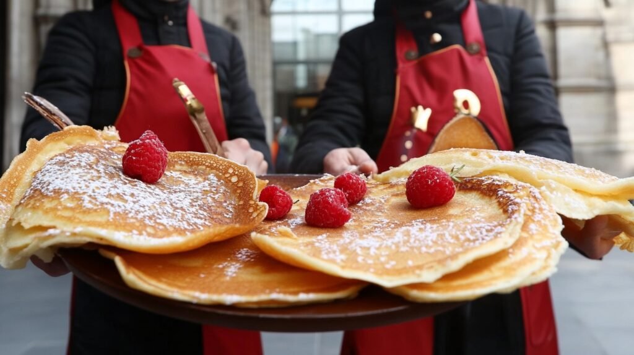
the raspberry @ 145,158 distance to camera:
47.1 cm
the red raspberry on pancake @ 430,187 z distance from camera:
46.1 cm
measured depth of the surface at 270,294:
37.7 cm
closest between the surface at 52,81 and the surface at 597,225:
The surface at 597,225
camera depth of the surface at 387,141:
70.2 cm
